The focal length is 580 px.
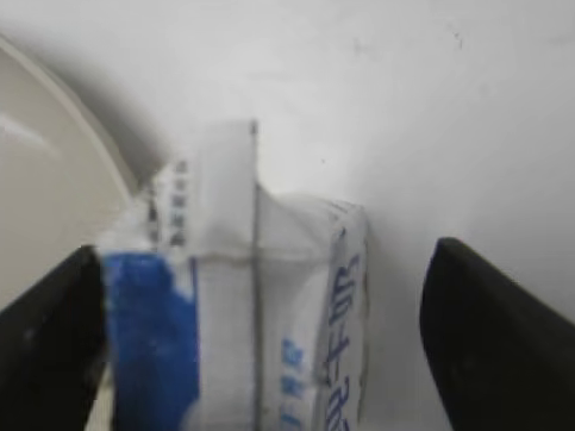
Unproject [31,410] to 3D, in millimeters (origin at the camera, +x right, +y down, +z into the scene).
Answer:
(-37, 28, 88)

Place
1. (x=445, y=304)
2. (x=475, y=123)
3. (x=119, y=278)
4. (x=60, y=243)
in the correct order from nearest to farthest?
(x=119, y=278)
(x=445, y=304)
(x=475, y=123)
(x=60, y=243)

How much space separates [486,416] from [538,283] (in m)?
0.096

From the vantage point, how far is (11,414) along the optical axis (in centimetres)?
8.1

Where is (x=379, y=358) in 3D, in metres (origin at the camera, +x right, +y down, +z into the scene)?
(0.029, 0.045, 0.191)

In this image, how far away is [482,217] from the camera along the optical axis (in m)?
0.181

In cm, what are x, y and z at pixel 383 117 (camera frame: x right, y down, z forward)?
(3.0, -3.1, 18.2)

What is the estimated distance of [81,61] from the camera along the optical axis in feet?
0.644

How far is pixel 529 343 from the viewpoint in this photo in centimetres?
8.3

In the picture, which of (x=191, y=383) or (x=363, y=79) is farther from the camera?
(x=363, y=79)

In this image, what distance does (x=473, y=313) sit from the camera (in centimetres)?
9.8

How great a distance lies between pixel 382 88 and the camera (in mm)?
181

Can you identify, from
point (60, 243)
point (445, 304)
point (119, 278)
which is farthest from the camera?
point (60, 243)

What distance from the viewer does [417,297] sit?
18.7 centimetres

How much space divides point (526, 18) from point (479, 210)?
5.9 centimetres

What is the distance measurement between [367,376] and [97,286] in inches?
4.27

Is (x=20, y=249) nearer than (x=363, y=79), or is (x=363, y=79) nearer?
(x=363, y=79)

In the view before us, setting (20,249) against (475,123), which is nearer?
(475,123)

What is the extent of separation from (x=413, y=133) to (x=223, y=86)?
0.208ft

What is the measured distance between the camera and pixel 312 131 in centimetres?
18.6

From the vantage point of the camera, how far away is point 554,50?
0.172 m
